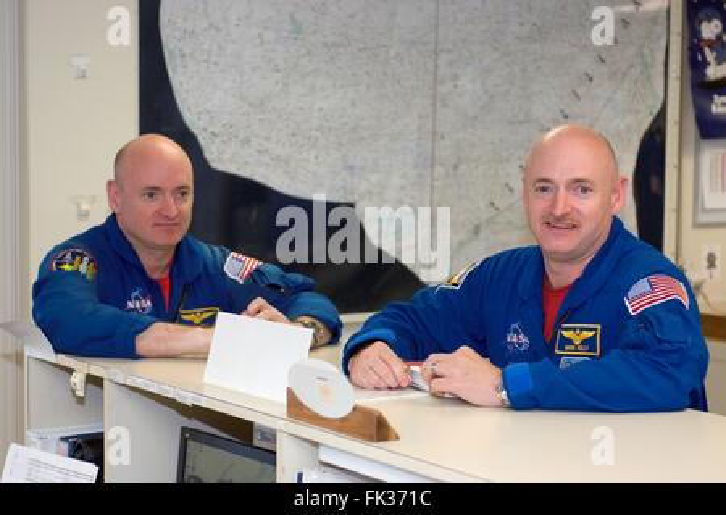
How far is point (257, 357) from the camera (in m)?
2.184
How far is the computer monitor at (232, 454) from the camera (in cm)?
246.9
